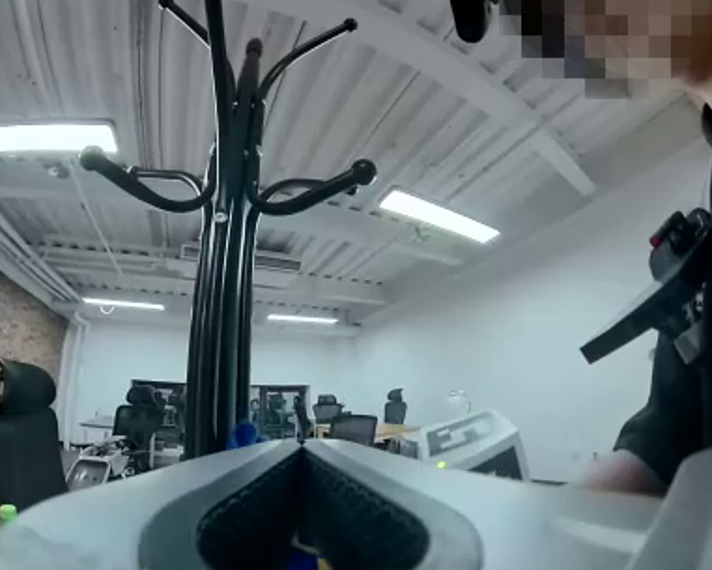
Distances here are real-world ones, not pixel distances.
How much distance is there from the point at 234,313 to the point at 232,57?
1.831 meters

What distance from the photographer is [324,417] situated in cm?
429.2

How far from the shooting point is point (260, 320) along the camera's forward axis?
165.02 inches

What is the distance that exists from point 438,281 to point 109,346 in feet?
16.933

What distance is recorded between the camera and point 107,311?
128.71 inches

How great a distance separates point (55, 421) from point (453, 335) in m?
3.839

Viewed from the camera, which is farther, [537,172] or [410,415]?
[410,415]

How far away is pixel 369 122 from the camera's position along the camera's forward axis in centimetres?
192.2

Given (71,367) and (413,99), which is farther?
(71,367)

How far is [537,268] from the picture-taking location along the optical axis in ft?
9.389

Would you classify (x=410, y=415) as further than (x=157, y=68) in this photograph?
Yes

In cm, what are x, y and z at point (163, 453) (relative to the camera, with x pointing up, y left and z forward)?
(-289.4, 316.2, 359.9)

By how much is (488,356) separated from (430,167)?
2168 mm

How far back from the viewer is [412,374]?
4.074 m

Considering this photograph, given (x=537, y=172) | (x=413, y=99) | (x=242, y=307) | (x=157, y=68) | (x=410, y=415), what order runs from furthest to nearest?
(x=410, y=415), (x=537, y=172), (x=413, y=99), (x=157, y=68), (x=242, y=307)

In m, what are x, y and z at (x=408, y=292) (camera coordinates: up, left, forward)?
(-0.113, -0.806, 4.395)

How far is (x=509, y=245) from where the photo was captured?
3.117m

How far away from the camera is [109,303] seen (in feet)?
9.843

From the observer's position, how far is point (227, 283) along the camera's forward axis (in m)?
0.201

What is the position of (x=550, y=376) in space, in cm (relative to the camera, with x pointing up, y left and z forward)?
(-86.9, -196.5, 255.9)

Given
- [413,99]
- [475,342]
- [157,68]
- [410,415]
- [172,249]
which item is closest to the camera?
[157,68]

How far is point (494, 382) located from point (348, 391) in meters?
2.626

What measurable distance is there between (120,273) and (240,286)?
3.655 metres
